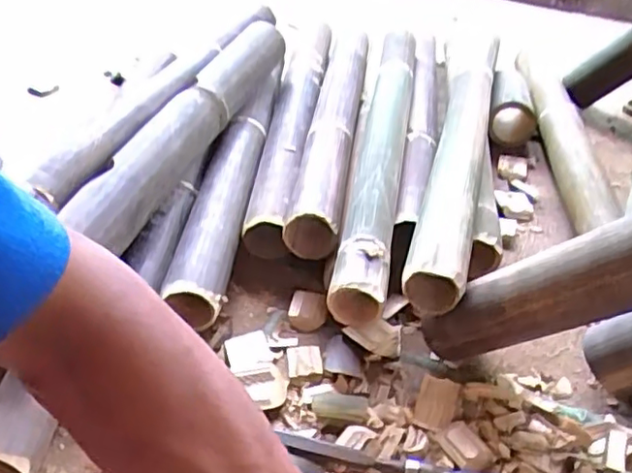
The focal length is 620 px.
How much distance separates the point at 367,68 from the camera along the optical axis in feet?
3.30

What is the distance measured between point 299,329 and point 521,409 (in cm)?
23.9

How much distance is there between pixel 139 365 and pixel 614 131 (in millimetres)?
905

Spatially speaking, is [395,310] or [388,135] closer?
[395,310]

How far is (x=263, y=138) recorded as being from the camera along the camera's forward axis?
2.843 ft

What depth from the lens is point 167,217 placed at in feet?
2.38

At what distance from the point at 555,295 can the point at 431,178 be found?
0.27m

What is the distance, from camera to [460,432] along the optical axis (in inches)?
22.26

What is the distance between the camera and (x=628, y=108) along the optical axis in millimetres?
1014

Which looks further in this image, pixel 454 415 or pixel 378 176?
pixel 378 176

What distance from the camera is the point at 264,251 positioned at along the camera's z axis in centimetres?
73.3

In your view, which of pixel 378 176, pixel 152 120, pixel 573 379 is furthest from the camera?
pixel 152 120

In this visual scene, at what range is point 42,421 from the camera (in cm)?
54.7

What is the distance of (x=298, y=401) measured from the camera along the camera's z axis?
60.2cm

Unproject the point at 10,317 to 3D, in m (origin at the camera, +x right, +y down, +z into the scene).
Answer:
(-0.119, 0.032, 0.244)

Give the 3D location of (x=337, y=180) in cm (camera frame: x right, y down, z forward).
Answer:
(2.6, -6.5, 72.9)

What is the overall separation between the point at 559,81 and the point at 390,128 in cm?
35.9

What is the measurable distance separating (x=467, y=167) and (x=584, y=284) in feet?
0.79

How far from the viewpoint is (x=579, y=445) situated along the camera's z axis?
1.836 ft

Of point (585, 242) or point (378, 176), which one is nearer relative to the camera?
point (585, 242)

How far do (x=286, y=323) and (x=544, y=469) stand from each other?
29.0 centimetres

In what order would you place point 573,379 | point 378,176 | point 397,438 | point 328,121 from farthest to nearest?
point 328,121 > point 378,176 > point 573,379 > point 397,438

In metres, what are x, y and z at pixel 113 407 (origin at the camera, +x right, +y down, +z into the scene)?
(-0.092, 0.078, 0.285)
